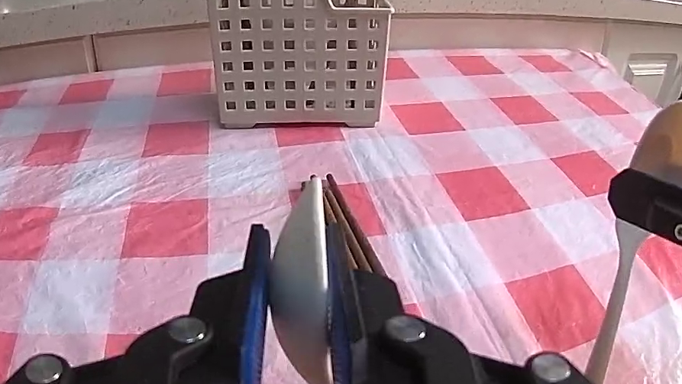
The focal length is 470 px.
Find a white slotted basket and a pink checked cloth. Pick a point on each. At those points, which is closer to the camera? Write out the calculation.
White slotted basket: at (292, 57), depth ≈ 38.0 cm
Pink checked cloth: at (68, 216), depth ≈ 30.6 cm
Depths: 30.6 < 38.0
Closer: pink checked cloth
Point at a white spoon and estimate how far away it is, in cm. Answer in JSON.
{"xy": [670, 143], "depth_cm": 14.0}
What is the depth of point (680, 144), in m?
0.14
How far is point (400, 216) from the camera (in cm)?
30.9
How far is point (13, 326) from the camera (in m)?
0.22
